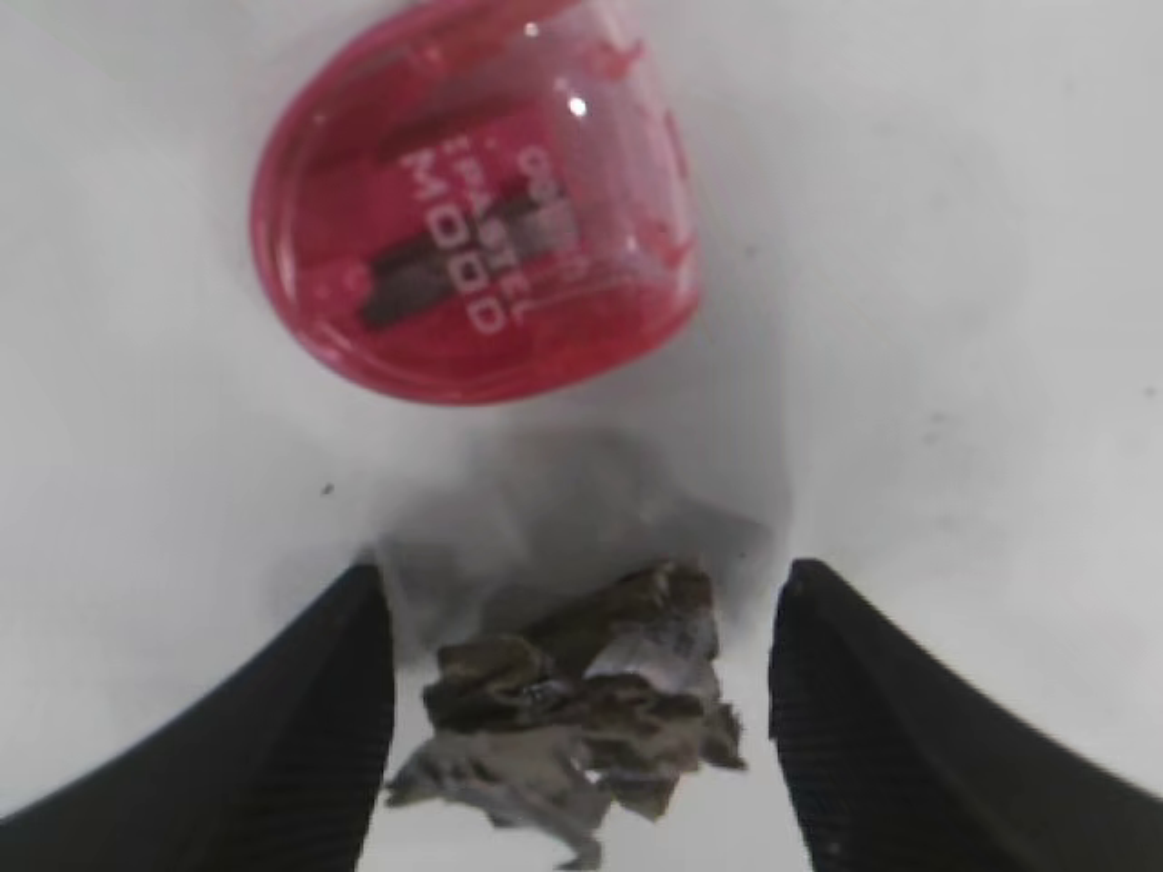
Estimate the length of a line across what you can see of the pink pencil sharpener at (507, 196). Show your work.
True size ≈ 4.2 cm
Opposite edges: (250, 224), (687, 178)
Size in pixels = sqrt((687 - 250)^2 + (224 - 178)^2) = 439 px
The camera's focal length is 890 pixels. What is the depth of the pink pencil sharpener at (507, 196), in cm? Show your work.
Distance = focal length * true size / size in pixels = 890 * 4.2 / 439 = 8.5 cm
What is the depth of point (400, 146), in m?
0.08
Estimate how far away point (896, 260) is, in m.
0.11
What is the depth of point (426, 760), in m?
0.09
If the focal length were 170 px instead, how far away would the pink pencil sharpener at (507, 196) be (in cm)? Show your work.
Distance = focal length * true size / size in pixels = 170 * 4.2 / 439 = 1.6 cm
